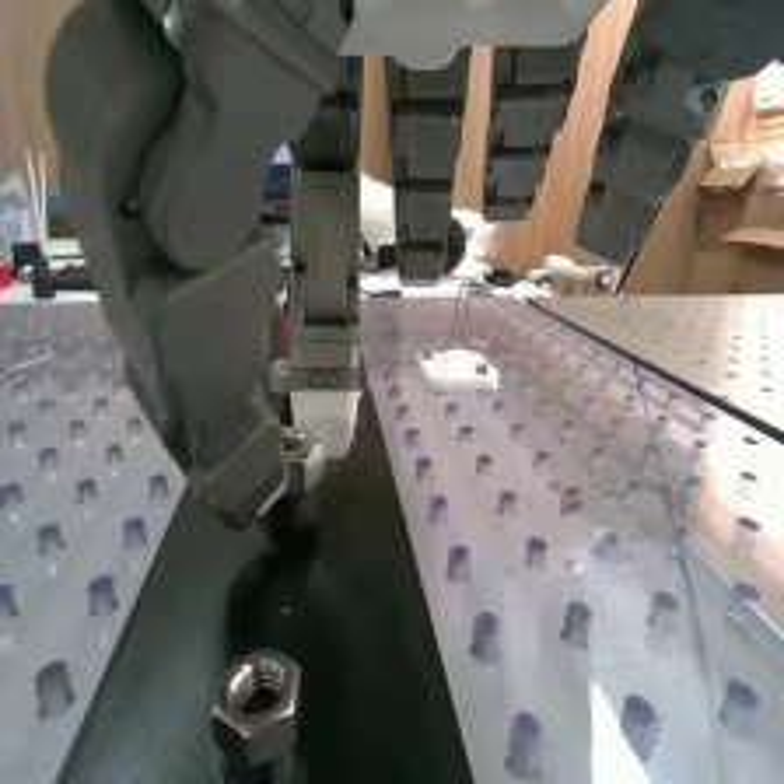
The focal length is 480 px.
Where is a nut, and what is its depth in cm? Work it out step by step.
Pixel: (253, 715)
Endpoints: (215, 710), (295, 710)
Apparent size = 295 - 215 = 80 px
Actual size ≈ 1.2 cm
Distance = focal length * actual size / apparent size = 480 * 1.2 / 80 = 7.2 cm
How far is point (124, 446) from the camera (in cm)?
19.8
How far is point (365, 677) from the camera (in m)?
0.095
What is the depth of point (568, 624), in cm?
12.0
